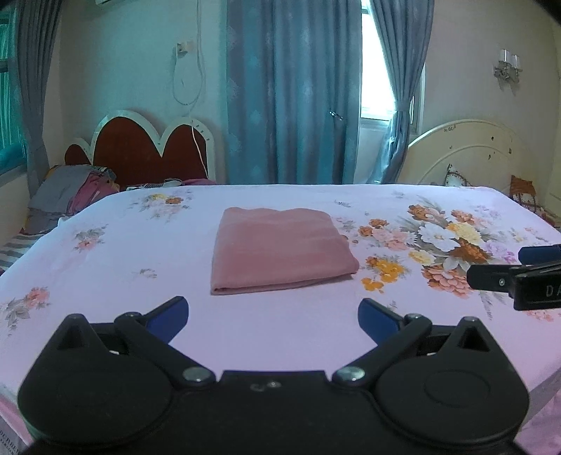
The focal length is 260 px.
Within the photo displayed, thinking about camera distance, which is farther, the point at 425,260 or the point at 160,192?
the point at 160,192

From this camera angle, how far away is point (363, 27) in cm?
118.7

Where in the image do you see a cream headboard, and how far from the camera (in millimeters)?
[466, 154], 1518 millimeters

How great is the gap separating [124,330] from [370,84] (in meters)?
1.817

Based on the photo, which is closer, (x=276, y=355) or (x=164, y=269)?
(x=276, y=355)

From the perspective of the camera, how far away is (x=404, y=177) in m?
1.661

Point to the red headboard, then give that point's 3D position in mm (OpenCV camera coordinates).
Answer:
[147,151], at (-904, -638, 1638)

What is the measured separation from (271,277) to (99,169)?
175.0cm

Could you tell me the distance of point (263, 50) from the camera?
1300 millimetres

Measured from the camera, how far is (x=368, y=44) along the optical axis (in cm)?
124.6

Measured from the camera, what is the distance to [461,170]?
5.172 feet

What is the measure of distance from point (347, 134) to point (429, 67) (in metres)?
0.888

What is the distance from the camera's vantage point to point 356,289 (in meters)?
0.378

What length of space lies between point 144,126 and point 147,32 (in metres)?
0.780

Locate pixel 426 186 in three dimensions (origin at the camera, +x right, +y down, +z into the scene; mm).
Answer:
(584, -207, 870)

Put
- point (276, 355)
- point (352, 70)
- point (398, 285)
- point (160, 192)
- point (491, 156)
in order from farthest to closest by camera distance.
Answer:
point (491, 156) > point (352, 70) > point (160, 192) > point (398, 285) > point (276, 355)

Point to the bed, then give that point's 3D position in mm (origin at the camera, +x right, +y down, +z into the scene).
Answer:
[140,245], at (-279, 11, 498)

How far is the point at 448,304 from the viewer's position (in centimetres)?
33.0

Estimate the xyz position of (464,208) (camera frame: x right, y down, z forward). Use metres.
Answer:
(0.632, -0.106, 0.700)

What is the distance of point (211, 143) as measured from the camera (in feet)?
5.350

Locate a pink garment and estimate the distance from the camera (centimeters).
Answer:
(281,250), 47.5 centimeters
